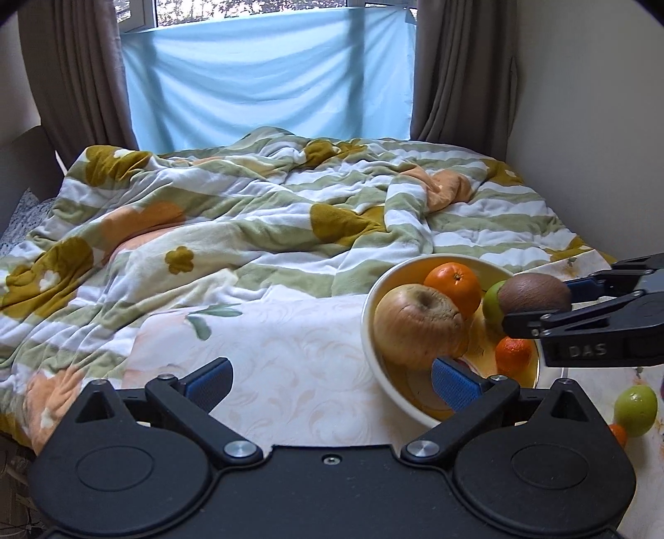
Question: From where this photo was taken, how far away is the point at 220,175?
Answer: 753 millimeters

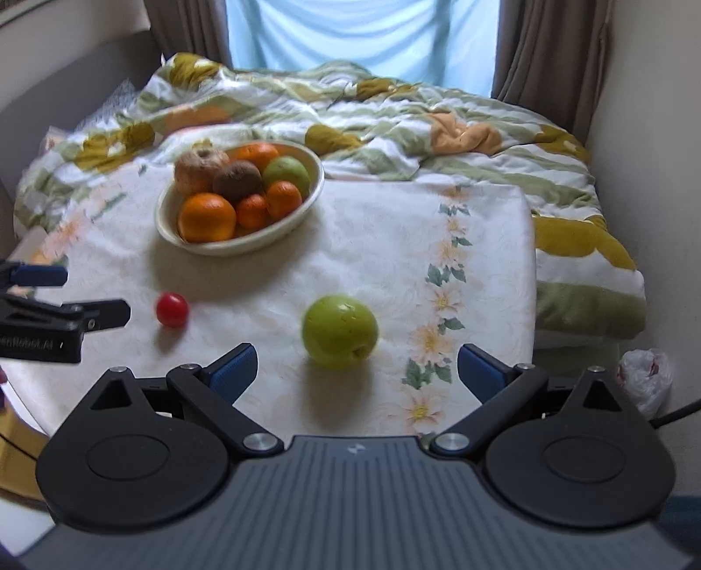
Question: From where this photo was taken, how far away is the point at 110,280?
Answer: 290 millimeters

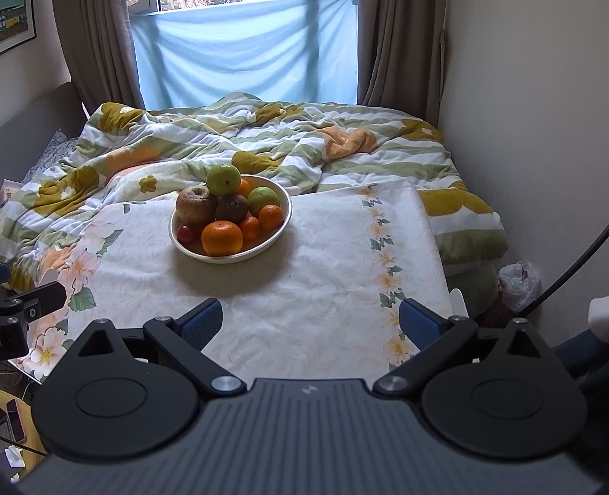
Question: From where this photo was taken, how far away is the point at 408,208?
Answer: 458 millimeters

